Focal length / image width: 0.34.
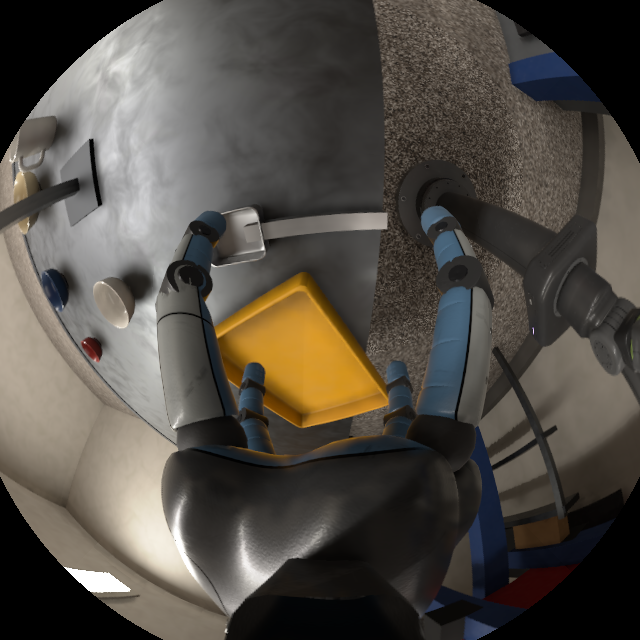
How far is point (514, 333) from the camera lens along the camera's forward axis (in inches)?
57.00

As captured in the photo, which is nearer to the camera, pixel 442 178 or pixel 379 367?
pixel 442 178

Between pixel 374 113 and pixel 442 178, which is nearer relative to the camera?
pixel 374 113

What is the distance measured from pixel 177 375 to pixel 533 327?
67.6cm

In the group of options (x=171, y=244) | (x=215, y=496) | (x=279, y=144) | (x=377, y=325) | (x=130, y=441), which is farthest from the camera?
(x=130, y=441)

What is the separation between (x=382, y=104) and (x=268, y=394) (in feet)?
1.607

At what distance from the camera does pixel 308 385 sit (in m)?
0.395

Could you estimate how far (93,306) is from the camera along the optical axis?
0.955 feet

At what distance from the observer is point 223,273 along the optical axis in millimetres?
258

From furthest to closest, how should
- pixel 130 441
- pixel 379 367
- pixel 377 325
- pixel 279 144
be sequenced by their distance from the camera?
pixel 130 441, pixel 379 367, pixel 377 325, pixel 279 144

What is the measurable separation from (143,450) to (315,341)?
4.963 metres

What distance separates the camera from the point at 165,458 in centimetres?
267.8

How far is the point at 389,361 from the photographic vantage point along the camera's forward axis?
5.377 ft

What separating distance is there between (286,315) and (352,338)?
3.88 inches

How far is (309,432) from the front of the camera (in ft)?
1.842

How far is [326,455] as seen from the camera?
0.097 ft

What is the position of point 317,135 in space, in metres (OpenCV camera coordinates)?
(-0.002, -0.184, 0.158)

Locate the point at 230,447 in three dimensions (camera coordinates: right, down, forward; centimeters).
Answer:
(-1.9, 2.8, 3.8)

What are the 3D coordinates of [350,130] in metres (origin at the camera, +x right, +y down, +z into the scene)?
(0.030, -0.189, 0.154)

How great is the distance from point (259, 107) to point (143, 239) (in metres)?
0.231

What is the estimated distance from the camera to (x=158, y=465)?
8.299 feet

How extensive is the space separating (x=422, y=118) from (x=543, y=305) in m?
0.990
